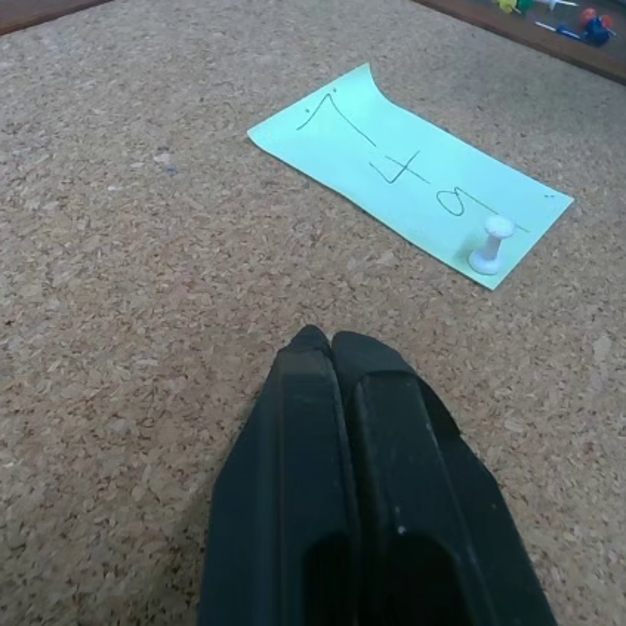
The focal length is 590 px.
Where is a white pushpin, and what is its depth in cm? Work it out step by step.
Position in the image: (499, 228)
Edge pixels: (480, 273), (501, 216)
Size in the image = √((501 - 480)² + (273 - 216)²) = 61 px
True size ≈ 1.3 cm
Depth = focal length × true size / size in the image = 590 × 1.3 / 61 = 12.6 cm
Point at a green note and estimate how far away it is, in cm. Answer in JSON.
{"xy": [426, 184], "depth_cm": 15.2}
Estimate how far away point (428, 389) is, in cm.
8.2
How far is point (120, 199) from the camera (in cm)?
13.2
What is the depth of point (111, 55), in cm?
17.6
